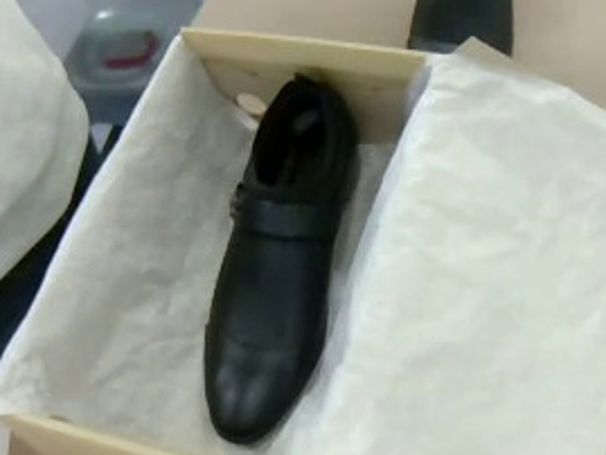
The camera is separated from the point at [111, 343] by twenty-four inches.
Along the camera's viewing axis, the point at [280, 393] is twenty-two inches out.
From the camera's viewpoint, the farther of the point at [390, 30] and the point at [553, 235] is the point at [390, 30].
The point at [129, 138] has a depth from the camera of twenty-four inches.
